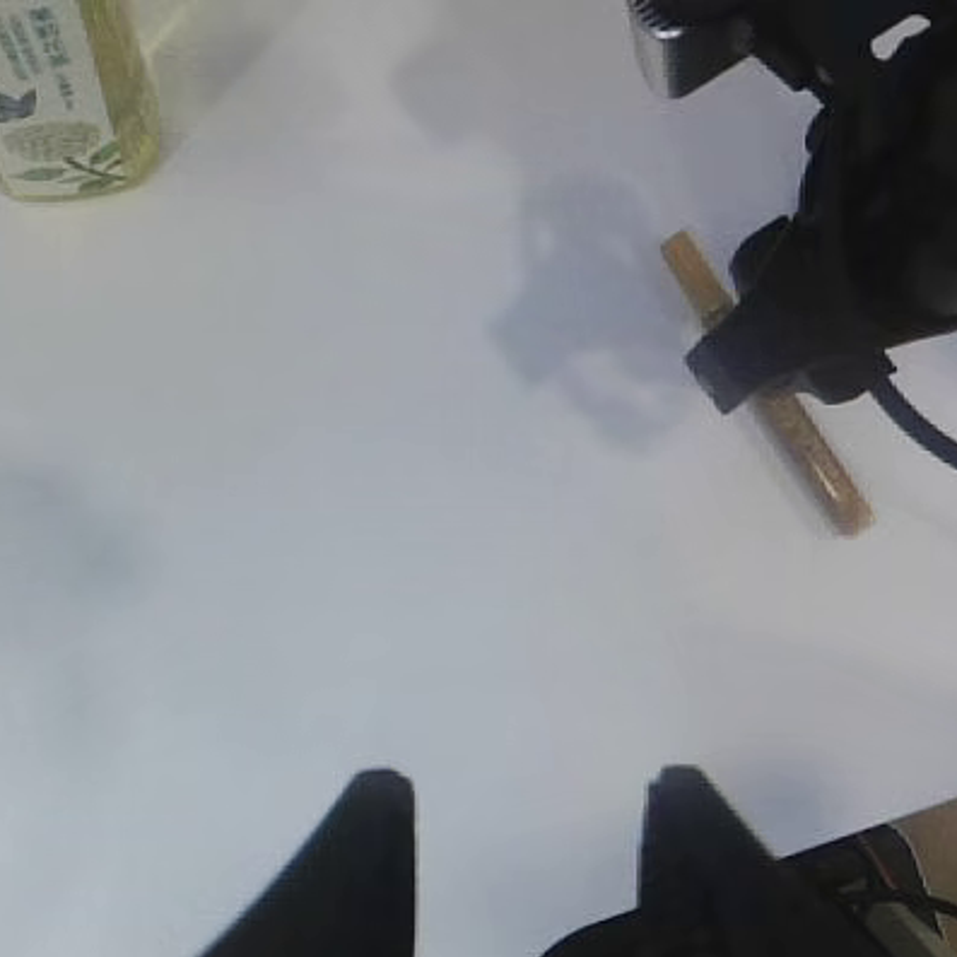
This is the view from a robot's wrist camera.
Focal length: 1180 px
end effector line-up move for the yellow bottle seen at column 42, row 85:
13.6 cm left, 7.2 cm up
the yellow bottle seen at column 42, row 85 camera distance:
33.7 cm
